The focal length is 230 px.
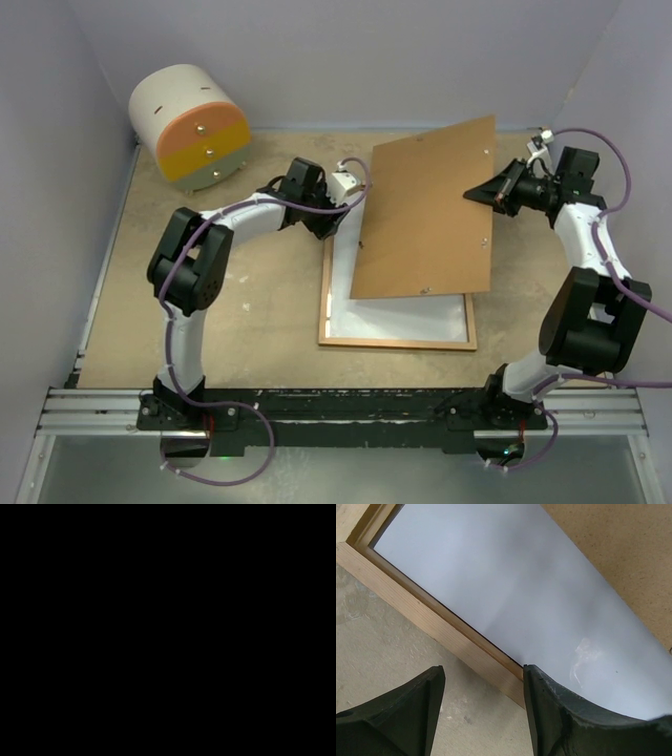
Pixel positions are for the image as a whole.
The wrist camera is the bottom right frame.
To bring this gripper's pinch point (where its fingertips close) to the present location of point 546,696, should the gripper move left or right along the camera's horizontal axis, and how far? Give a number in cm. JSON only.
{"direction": "right", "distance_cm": 3.1}

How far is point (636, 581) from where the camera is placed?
16.0 centimetres

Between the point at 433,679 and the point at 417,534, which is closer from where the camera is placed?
the point at 433,679

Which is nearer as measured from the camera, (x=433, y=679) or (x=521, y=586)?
(x=433, y=679)

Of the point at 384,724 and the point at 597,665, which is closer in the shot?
the point at 384,724

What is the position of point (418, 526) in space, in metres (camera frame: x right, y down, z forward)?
(-0.061, -0.074, 0.158)

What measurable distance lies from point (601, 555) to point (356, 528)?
0.548ft

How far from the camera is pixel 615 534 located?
6.10 inches

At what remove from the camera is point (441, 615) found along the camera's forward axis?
156 mm

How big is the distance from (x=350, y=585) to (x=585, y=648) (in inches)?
7.10

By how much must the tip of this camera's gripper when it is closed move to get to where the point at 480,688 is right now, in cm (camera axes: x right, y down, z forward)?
(-0.5, 1.8, 2.3)

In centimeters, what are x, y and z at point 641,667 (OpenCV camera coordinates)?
(10.2, 2.8, 16.9)

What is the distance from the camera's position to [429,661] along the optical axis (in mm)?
168

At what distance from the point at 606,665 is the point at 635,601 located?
0.050 meters

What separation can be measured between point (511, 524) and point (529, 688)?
0.369ft

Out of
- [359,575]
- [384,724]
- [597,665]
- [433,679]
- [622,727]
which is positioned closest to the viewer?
[622,727]

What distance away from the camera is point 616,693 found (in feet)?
0.559

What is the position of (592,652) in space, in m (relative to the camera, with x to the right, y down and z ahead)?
(0.064, 0.016, 0.168)

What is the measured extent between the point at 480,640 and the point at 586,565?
9.2 cm

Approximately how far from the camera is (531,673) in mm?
128

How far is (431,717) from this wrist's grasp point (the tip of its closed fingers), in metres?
0.046

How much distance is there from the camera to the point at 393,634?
16.6 centimetres

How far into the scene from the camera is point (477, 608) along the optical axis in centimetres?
16.4

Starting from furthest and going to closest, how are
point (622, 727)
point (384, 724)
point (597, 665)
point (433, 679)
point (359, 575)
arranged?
point (597, 665) → point (359, 575) → point (433, 679) → point (384, 724) → point (622, 727)

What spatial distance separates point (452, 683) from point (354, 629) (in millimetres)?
85

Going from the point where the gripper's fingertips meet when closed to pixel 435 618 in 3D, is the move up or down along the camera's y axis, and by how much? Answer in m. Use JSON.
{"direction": "up", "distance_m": 0.034}

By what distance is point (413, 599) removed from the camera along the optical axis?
0.146 meters
